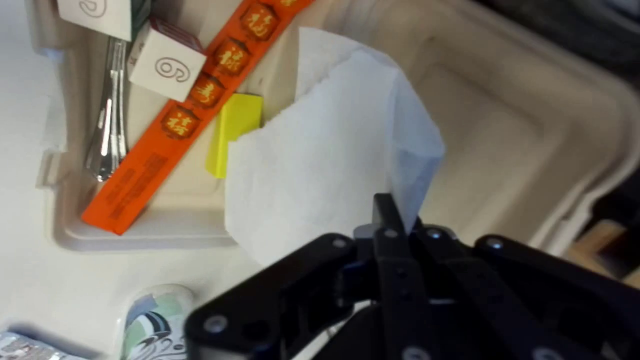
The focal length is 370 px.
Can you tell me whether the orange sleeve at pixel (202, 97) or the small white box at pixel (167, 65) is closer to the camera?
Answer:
small white box
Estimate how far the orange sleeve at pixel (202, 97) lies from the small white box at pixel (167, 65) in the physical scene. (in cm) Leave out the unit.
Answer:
4.3
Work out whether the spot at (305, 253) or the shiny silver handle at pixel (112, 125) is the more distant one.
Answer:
shiny silver handle at pixel (112, 125)
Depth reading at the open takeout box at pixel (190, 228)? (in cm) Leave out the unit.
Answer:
29.1
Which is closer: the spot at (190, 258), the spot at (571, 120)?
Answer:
spot at (571, 120)
